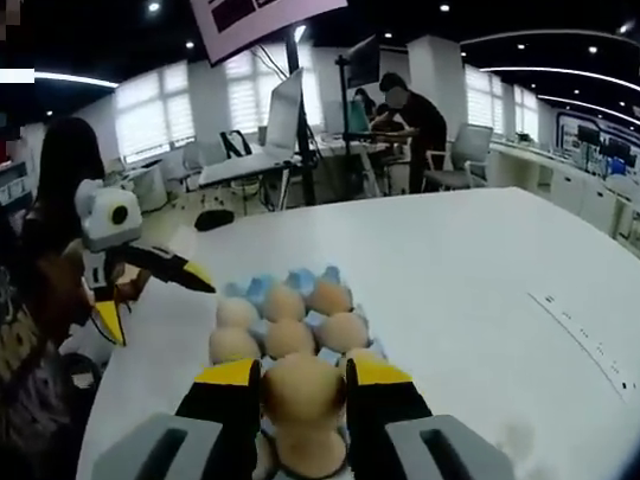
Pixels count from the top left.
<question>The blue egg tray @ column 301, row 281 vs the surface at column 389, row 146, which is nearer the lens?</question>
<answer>The blue egg tray @ column 301, row 281, by the look of it.</answer>
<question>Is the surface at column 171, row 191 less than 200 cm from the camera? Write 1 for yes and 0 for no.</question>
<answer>0</answer>
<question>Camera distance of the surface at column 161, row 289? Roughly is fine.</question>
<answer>The depth is 34 cm.</answer>
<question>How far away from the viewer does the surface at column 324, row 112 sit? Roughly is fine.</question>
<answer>The surface at column 324, row 112 sits about 381 cm away.</answer>
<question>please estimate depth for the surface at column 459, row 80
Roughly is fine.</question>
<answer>Maybe 312 cm.</answer>
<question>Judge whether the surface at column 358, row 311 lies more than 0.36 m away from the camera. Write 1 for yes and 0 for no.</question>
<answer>0</answer>
